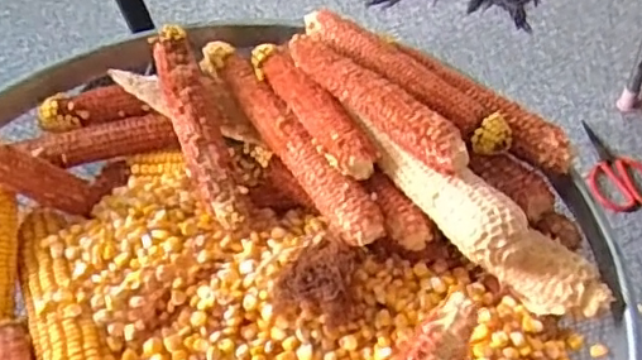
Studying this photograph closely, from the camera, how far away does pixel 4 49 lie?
4.351 ft

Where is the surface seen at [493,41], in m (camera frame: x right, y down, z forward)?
(0.298, -0.240, 1.204)

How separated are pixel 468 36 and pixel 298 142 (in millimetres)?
805

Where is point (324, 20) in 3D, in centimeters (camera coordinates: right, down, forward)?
(0.3, -12.1, 54.0)

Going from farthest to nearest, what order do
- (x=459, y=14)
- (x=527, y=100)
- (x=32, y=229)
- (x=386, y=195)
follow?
1. (x=459, y=14)
2. (x=527, y=100)
3. (x=32, y=229)
4. (x=386, y=195)

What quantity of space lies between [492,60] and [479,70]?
0.029 m

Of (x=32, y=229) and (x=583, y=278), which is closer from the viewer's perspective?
(x=583, y=278)

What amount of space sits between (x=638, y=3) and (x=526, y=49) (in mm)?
223

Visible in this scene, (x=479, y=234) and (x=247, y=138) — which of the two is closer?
(x=479, y=234)

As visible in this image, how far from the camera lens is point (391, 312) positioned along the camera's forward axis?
461 mm

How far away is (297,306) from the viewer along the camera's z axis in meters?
0.468

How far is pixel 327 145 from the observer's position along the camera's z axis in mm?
475

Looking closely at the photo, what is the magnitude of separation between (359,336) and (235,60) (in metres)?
0.237

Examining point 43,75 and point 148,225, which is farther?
point 43,75

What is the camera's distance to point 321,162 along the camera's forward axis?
0.486 metres

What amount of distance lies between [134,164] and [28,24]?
3.039 ft

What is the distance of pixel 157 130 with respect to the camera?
571 mm

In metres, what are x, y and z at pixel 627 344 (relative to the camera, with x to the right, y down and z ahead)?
(0.182, 0.098, 0.410)

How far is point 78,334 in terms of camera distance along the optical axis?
1.540 feet

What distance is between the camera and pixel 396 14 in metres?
1.278

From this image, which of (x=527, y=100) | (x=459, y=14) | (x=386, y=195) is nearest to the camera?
(x=386, y=195)

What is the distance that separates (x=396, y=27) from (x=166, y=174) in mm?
785

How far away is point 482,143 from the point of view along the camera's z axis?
469 millimetres
